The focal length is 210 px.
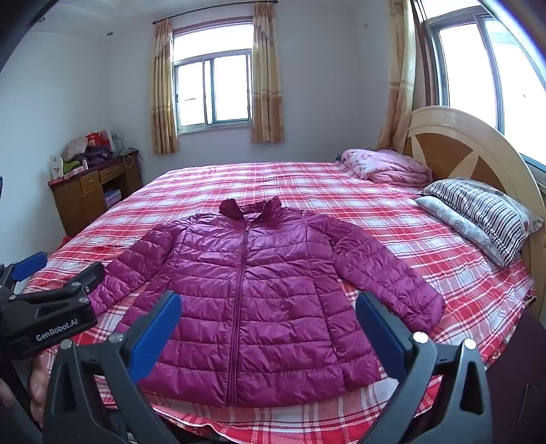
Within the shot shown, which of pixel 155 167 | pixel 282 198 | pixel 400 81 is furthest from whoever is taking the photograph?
pixel 155 167

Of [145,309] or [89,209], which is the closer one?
[145,309]

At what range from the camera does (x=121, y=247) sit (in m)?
0.556

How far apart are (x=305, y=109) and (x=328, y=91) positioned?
0.386 metres

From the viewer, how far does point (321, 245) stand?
46.8cm

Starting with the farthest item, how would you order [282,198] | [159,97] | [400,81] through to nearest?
1. [159,97]
2. [400,81]
3. [282,198]

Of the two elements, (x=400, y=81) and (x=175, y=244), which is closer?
(x=175, y=244)

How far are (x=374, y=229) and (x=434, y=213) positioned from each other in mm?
363

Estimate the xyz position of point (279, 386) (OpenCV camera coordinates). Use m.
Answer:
(0.018, 0.216, 0.239)

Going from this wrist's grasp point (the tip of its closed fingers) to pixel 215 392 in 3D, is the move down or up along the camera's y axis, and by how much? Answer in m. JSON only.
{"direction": "down", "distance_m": 0.187}

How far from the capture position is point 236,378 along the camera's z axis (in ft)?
0.813

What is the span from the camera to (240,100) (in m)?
2.145

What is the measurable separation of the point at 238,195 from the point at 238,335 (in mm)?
703

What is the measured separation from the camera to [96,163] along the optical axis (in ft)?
5.065

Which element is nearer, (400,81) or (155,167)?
(400,81)

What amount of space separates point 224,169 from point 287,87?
1426mm

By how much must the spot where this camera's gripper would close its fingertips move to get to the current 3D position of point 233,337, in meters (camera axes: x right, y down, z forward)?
(-0.054, 0.128, 0.172)

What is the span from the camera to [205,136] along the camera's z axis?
226.0 centimetres

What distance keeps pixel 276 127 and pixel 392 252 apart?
2.078 m

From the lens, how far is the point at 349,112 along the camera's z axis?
207.1 centimetres

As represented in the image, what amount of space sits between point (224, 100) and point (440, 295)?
2.692 m

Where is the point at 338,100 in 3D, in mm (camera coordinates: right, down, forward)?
(848, -1585, 2016)

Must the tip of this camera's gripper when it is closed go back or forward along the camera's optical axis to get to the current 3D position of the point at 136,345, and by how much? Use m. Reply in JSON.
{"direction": "back", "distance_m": 0.066}

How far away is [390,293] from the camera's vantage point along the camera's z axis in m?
0.344

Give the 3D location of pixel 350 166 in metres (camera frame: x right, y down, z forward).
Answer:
(0.563, -0.456, 1.270)

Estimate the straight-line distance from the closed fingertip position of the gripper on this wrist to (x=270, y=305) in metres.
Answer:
0.242

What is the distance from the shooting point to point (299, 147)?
230.5 centimetres
